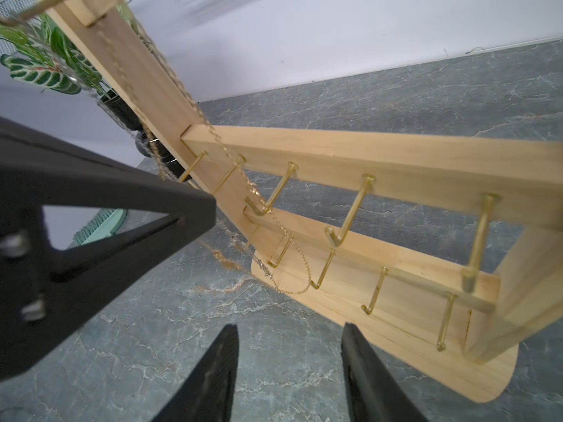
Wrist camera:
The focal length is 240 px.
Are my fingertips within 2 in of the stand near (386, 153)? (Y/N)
N
